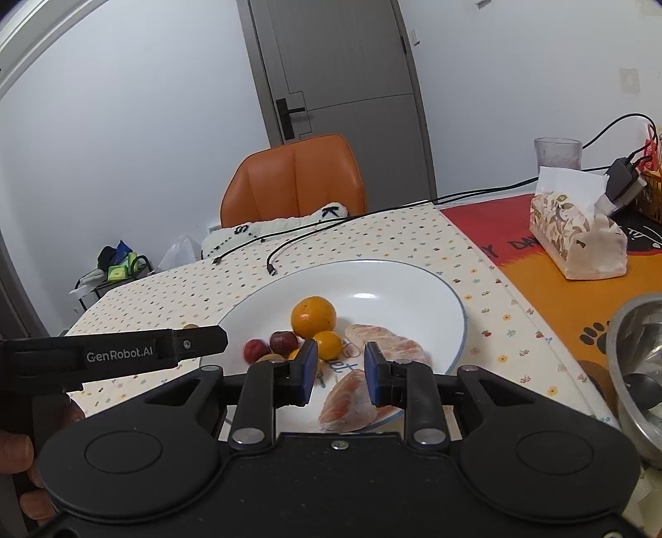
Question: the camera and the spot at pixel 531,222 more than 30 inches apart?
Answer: No.

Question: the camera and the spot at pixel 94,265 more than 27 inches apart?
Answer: Yes.

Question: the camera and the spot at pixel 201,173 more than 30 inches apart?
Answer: Yes.

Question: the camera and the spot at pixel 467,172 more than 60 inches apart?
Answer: No.

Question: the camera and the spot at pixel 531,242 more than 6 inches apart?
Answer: Yes.

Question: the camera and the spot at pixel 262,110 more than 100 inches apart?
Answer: No.

